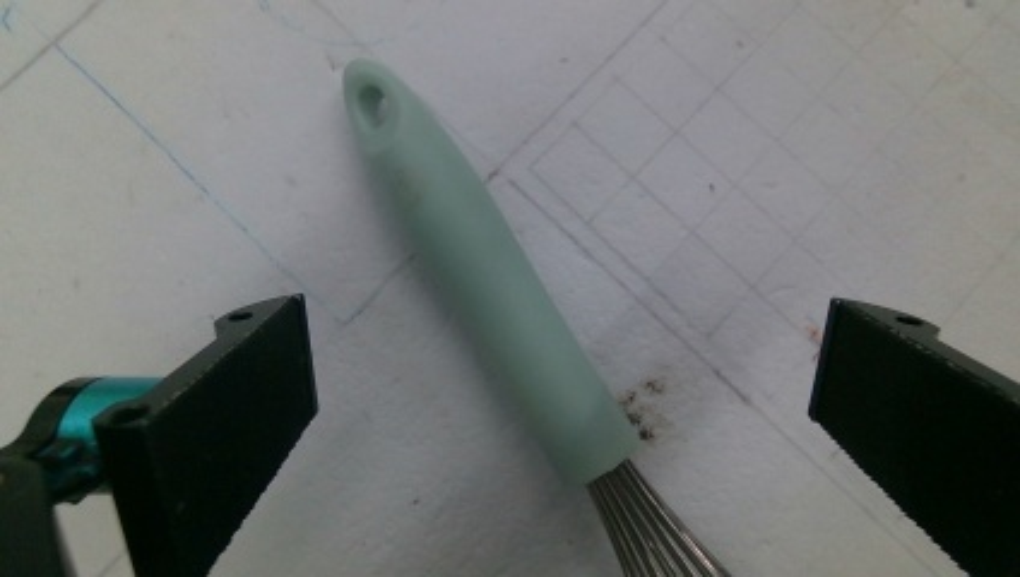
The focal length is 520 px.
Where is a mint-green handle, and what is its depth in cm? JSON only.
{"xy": [470, 251], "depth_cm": 13.2}
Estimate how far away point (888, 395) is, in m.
0.078
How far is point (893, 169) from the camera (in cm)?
15.3
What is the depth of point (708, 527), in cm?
14.0
